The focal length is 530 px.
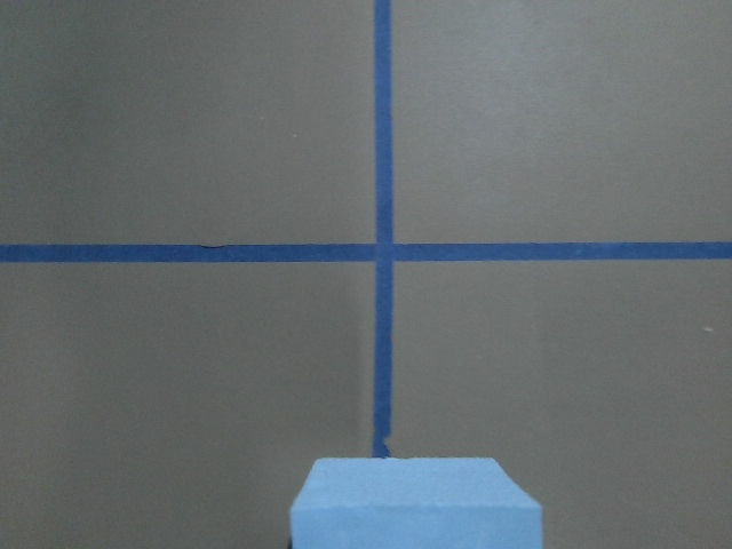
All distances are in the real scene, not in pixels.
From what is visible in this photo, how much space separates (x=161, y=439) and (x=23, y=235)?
14.1cm

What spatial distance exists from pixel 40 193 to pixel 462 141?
0.812 ft

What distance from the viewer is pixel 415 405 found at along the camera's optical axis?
0.965ft

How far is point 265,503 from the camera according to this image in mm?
285

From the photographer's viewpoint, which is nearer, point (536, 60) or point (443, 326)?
point (443, 326)

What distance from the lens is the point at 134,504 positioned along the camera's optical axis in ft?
0.928

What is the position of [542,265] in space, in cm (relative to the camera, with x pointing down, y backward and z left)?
(-0.4, -30.7, -10.3)

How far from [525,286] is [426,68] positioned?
0.474 ft

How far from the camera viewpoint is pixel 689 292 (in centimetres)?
30.8

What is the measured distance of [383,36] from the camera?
322 mm

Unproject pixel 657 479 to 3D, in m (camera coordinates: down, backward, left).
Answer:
(0.116, -0.294, -0.163)

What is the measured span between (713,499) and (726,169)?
19.3 cm

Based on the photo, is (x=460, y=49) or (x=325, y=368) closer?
(x=325, y=368)

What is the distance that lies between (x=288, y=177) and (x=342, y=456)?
16.1 centimetres

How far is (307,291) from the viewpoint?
0.301 metres

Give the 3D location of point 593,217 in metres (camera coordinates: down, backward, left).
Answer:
(-0.032, -0.312, -0.134)

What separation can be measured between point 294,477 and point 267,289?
0.341 ft

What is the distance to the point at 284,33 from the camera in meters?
0.320

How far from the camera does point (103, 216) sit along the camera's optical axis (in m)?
0.302

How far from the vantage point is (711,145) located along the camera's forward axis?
320 millimetres

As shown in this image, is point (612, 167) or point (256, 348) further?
point (612, 167)
